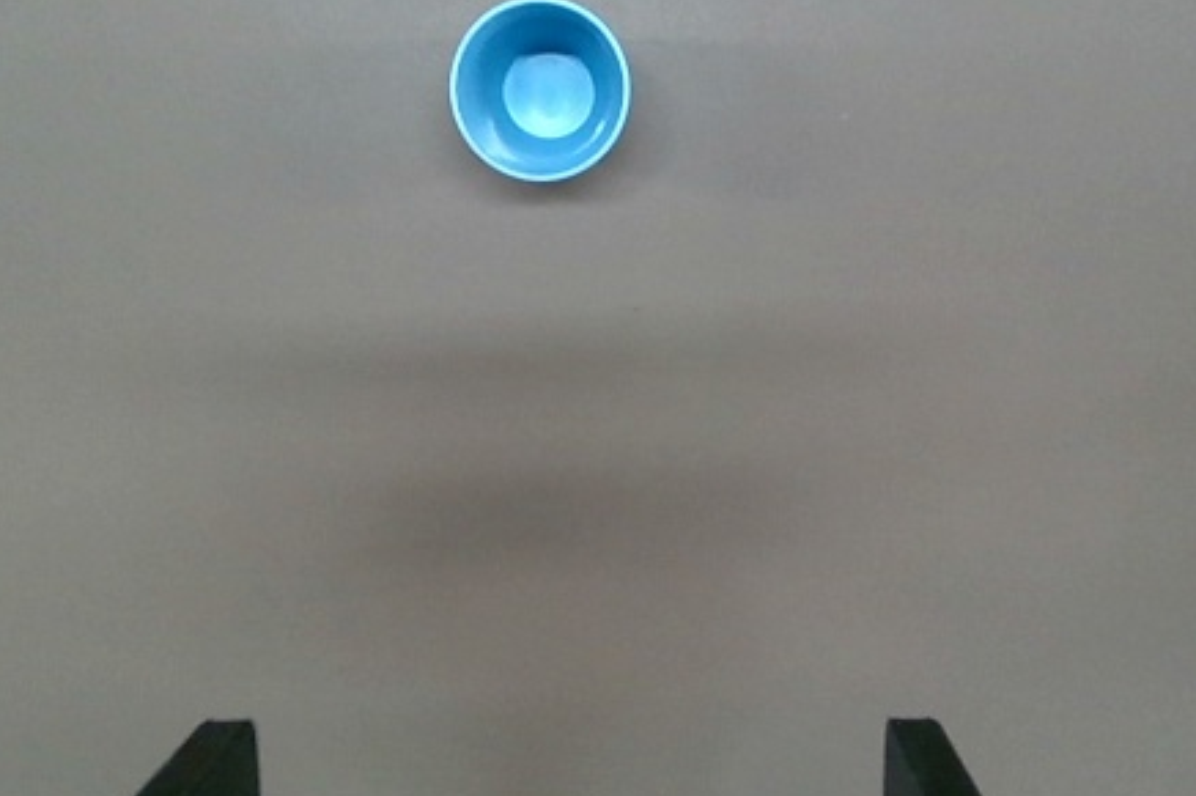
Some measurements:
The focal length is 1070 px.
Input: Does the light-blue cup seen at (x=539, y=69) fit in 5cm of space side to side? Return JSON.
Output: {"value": false}
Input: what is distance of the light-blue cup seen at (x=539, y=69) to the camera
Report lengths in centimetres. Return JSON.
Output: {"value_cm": 53.1}
